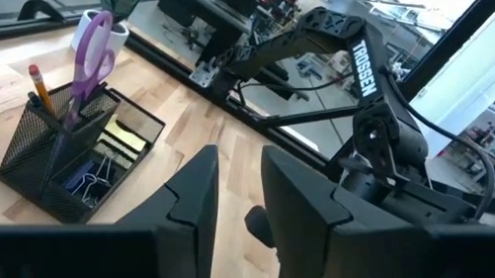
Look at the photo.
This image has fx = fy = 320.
Compute the lateral displacement of the organizer at pixel (67, 184) from the center of the fingertips.

Estimate: 170 millimeters left.

Compute the lateral displacement of the pencil at pixel (41, 89) from the center of the fingertips.

Estimate: 166 millimeters left.

Report the organizer at pixel (67, 184)'s offset above or below the gripper's aim line in the tool frame.

Offset is 148 millimeters down.

For this image, determine the depth of the pencil at pixel (41, 89).

It's about 290 millimeters away.

